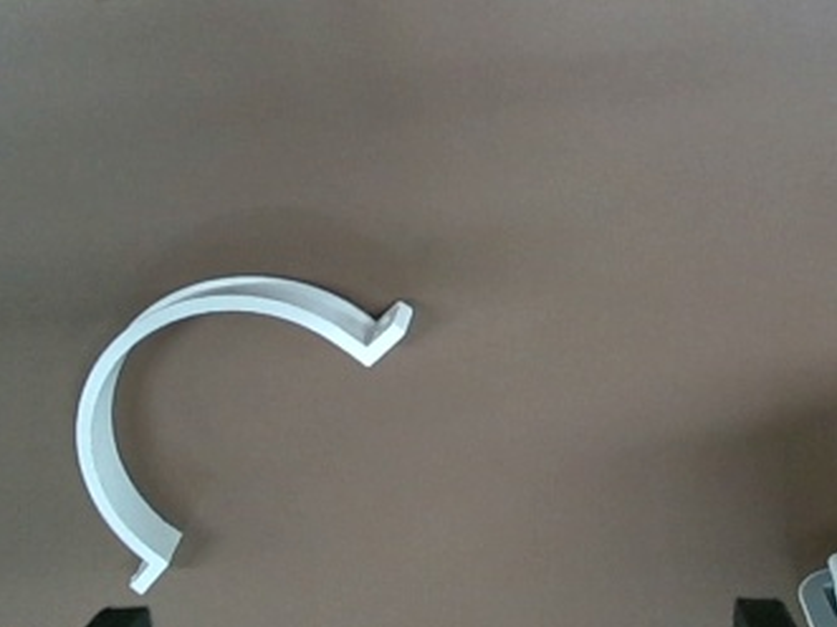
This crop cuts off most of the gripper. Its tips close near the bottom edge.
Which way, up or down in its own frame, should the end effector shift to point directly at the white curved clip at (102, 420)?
down
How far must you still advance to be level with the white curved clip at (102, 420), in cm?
29.4
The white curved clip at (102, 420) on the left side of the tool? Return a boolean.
True
